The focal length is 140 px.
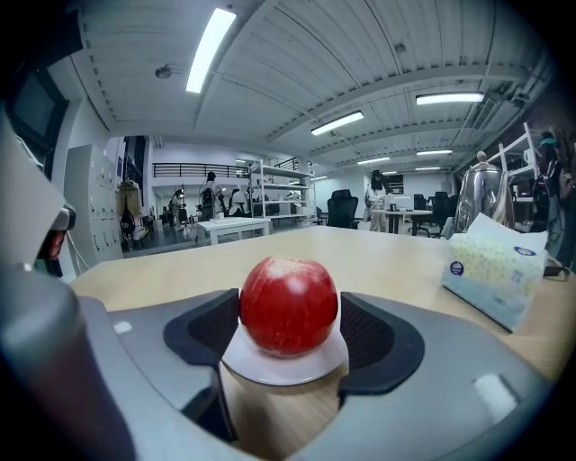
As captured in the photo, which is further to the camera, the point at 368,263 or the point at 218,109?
the point at 218,109

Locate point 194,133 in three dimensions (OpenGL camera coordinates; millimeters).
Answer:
(-2095, 2074, -2331)

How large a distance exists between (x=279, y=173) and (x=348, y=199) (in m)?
2.275

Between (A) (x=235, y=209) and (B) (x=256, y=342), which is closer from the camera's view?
(B) (x=256, y=342)

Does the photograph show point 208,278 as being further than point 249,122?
No

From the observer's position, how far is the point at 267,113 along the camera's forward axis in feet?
7.732

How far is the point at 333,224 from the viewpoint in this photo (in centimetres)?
212.6

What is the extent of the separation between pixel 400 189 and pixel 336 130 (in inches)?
139.52

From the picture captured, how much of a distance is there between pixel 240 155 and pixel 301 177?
389.0 centimetres

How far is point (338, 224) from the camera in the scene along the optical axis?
6.807 feet

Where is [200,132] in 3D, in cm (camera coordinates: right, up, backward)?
(-198.7, 210.7, -238.1)

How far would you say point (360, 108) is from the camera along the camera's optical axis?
2.083 m

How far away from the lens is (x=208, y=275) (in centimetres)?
24.6

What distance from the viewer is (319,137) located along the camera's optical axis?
3475 mm

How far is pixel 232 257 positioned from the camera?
13.66 inches

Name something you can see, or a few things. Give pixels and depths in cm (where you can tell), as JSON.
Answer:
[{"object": "tissue box", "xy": [492, 271]}, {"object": "white plate", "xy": [285, 368]}, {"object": "apple", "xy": [290, 304], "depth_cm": 6.8}]

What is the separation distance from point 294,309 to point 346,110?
336.3cm

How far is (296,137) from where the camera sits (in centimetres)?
345.9
